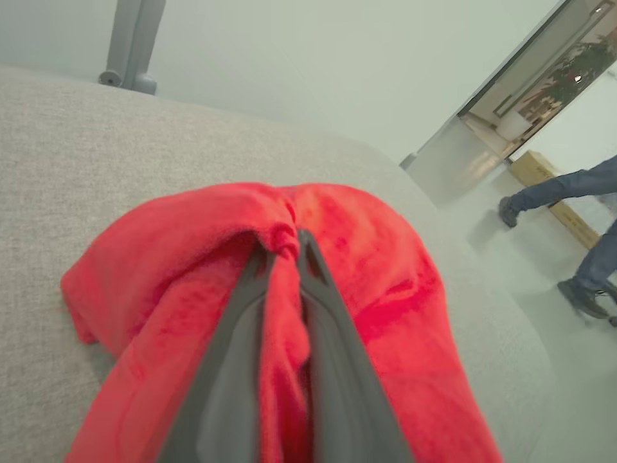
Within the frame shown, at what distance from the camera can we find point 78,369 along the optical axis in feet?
0.431

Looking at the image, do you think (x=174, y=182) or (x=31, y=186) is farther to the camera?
(x=174, y=182)

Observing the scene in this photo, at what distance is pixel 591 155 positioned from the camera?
2.941 metres

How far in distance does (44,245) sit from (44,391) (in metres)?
0.074

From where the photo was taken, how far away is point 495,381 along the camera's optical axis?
1.061 ft

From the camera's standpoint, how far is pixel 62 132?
0.655 feet

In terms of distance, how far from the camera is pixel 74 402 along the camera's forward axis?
0.124 m

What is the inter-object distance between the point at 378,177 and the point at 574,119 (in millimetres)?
3618

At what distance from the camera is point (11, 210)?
0.151 m

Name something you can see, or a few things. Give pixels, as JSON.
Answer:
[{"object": "red cloth", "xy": [372, 282]}]

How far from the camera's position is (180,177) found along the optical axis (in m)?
0.237

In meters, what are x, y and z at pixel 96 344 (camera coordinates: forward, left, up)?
(0.141, 0.102, -0.055)

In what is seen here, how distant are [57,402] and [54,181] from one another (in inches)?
5.08

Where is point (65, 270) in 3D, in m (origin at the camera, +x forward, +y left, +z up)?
(0.151, 0.128, -0.021)

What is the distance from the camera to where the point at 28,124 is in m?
0.188

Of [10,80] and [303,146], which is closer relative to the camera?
[10,80]

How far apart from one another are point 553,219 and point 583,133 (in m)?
0.895

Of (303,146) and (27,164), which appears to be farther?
(303,146)
